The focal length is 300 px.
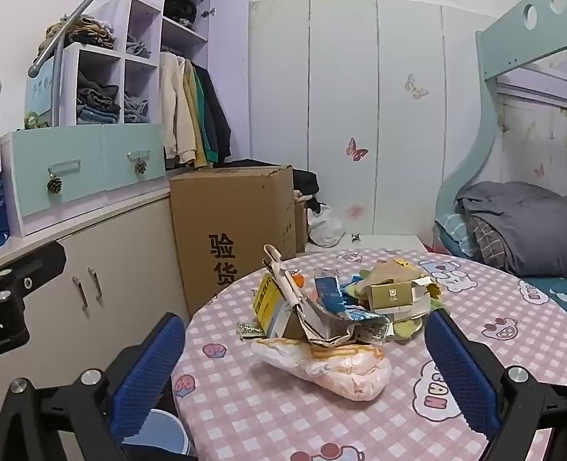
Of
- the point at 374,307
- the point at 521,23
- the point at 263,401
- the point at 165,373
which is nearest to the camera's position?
the point at 165,373

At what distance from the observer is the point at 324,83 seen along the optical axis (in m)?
1.532

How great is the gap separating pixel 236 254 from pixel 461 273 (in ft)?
2.735

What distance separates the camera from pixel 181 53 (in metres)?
1.522

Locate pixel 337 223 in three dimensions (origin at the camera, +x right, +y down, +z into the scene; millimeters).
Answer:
(296, -40, 1621)

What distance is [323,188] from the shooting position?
67.09 inches

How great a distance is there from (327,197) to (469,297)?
53.30 inches

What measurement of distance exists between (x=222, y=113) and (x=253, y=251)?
2.828ft

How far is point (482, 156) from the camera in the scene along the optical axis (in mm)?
1407

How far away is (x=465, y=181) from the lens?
147.2cm

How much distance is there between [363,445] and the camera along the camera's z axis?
0.191 m

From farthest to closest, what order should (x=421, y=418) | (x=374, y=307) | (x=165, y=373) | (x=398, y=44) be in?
(x=398, y=44)
(x=374, y=307)
(x=421, y=418)
(x=165, y=373)

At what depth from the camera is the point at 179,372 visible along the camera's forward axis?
0.288 meters

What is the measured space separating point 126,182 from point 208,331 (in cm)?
87.8

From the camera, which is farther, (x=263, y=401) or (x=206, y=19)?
(x=206, y=19)

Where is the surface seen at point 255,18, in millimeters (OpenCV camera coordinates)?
(-191, -1280, 1482)

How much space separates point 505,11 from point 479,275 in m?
1.906

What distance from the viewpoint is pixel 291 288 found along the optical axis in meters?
0.282

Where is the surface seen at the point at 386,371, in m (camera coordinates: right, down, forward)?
(0.092, 0.129, 0.240)

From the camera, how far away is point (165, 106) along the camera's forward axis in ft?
3.825

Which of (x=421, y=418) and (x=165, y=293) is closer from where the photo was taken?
(x=421, y=418)

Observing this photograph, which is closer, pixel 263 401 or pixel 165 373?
pixel 165 373

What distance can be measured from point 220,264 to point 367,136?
3.447 feet
